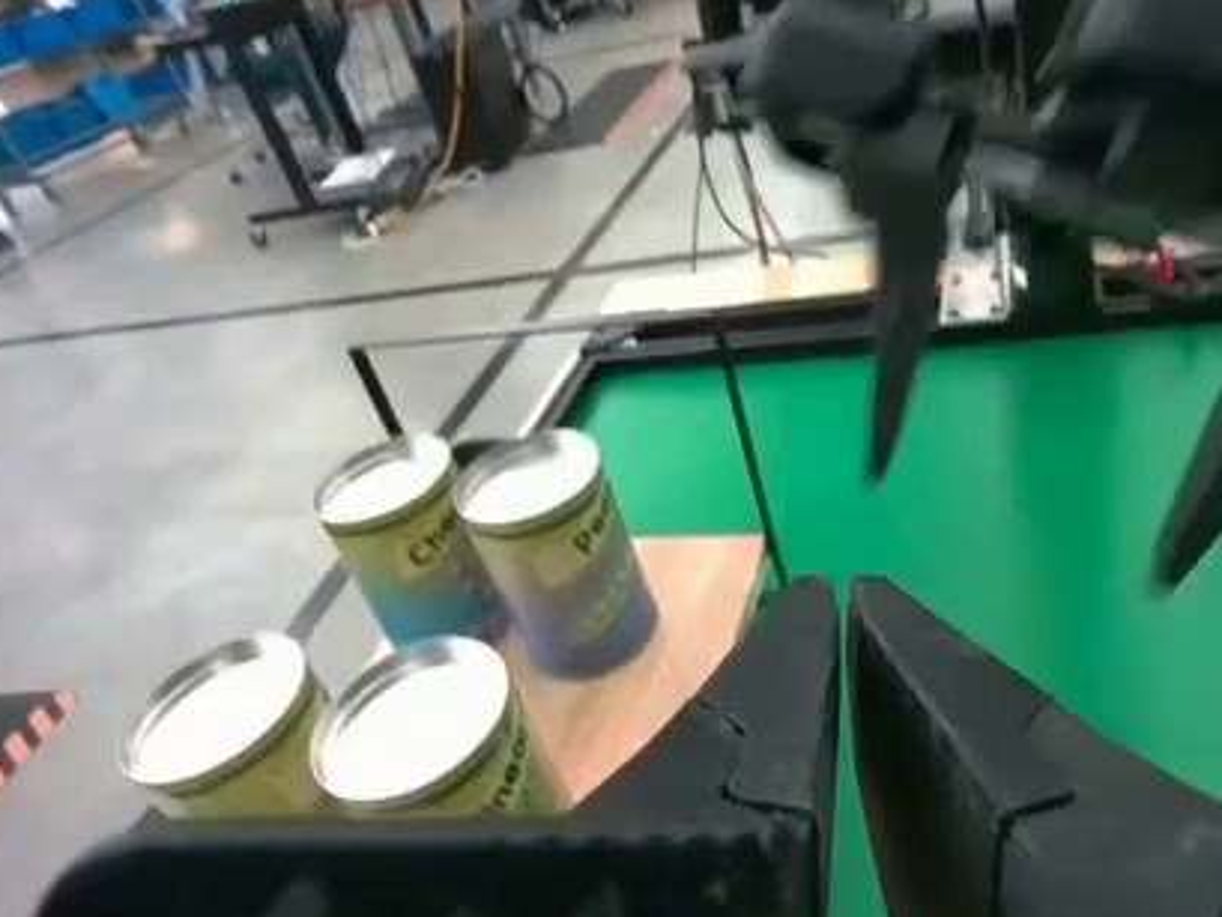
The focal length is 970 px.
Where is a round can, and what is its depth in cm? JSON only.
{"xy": [536, 500], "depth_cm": 41.2}
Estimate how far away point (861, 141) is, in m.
0.218
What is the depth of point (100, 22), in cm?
503.6
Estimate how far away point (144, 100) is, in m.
5.310
